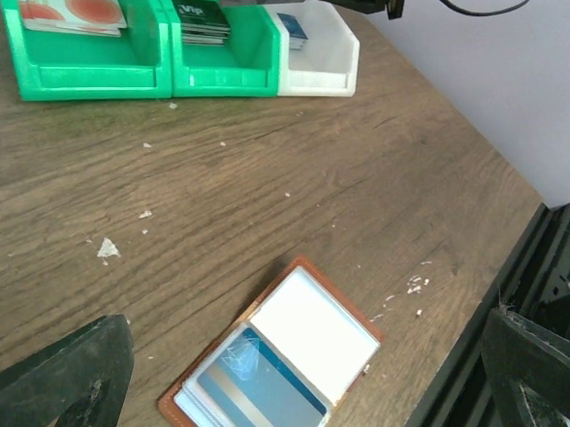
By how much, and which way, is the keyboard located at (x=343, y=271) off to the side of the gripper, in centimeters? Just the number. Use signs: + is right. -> Not in frame.
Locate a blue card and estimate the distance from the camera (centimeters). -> (x=253, y=388), 26.7 cm
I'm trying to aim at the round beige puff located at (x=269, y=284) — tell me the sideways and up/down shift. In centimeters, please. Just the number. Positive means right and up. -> Round beige puff not visible.
